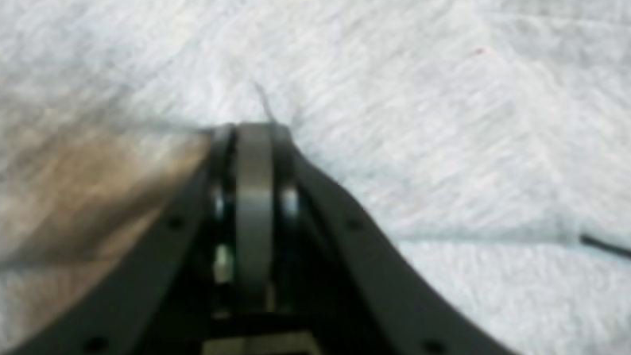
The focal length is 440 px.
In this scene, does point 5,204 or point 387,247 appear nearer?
point 387,247

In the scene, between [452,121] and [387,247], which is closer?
[387,247]

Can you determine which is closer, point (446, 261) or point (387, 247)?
point (387, 247)

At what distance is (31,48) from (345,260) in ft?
0.323

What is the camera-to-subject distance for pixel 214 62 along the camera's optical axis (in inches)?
4.51

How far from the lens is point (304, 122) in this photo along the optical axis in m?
0.117

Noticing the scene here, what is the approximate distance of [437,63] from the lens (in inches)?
4.78

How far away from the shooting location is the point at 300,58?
0.384 feet

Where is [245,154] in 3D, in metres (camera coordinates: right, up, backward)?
(-0.016, 0.005, -0.096)

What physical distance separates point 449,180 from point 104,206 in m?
0.094

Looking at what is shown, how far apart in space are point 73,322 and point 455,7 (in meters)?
0.115

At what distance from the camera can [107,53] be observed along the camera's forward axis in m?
0.109

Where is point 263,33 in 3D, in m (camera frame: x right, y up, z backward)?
(-0.014, 0.038, -0.116)

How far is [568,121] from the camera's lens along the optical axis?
0.129 meters

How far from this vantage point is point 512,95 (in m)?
0.125

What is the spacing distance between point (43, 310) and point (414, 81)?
4.82 inches

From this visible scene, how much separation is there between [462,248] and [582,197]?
1.36 inches

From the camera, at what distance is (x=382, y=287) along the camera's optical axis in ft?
0.225

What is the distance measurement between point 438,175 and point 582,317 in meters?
0.062

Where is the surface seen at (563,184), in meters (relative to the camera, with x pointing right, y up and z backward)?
(0.067, -0.002, -0.127)

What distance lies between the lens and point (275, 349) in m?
0.126
